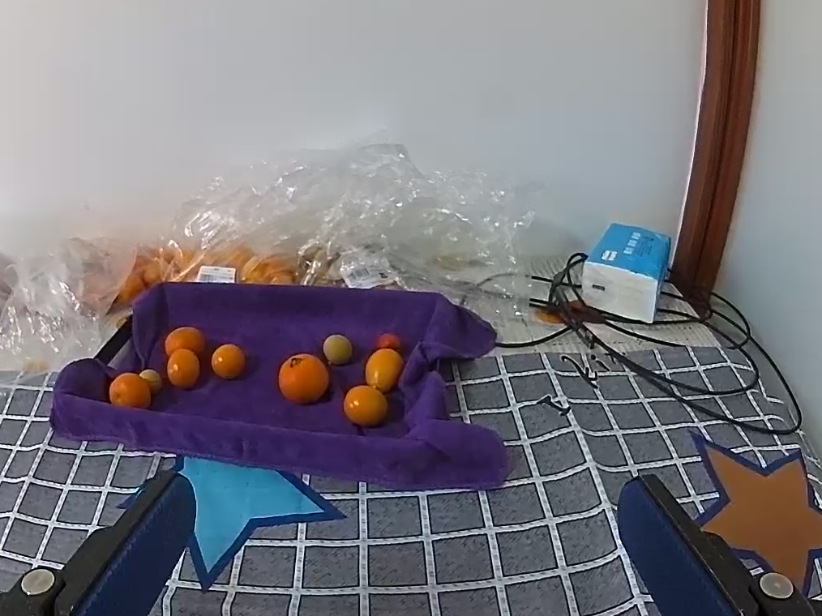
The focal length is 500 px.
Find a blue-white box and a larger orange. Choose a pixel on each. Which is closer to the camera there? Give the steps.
Blue-white box: at (629, 272), depth ≈ 49.8 cm
Larger orange: at (302, 379), depth ≈ 40.2 cm
Comparison: 40.2 < 49.8
Closer: larger orange
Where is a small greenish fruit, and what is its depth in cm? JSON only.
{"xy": [337, 349], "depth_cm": 45.0}
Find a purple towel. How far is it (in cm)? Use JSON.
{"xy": [268, 434], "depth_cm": 34.7}
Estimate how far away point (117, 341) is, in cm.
45.1
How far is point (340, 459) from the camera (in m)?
0.35
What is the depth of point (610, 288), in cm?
51.7
